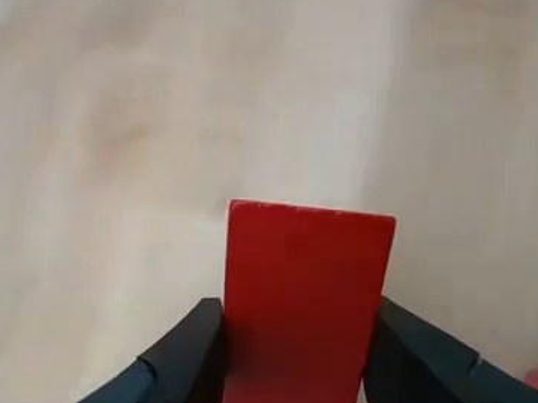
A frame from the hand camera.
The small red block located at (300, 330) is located 1.8 cm from the end effector's fingertips.
